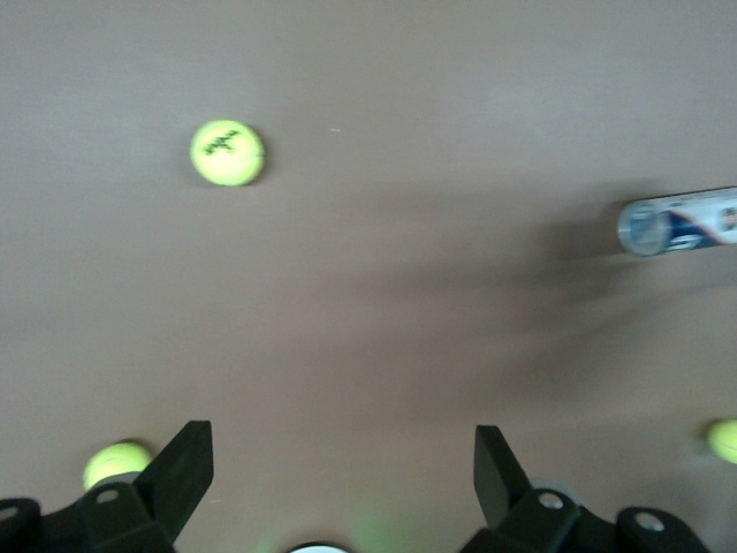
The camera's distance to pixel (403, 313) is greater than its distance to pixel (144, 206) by 3.4 inches.
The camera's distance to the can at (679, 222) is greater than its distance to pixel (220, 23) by 2.9 inches.
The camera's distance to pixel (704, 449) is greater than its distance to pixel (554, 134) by 7.3 inches.
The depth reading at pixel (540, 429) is 26.8 inches.
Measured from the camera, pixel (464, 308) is 23.9 inches away.
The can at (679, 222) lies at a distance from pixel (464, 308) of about 11.2 inches.
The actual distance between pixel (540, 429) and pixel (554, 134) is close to 16.9 inches.
